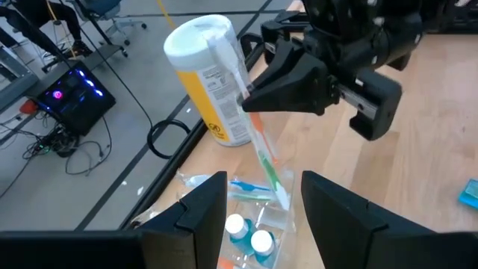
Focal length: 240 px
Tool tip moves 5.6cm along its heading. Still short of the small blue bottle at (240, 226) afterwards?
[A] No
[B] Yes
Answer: B
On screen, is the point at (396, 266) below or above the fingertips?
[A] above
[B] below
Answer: B
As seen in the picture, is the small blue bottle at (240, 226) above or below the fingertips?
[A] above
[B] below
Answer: B
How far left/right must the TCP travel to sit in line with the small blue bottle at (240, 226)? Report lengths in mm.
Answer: 12mm left
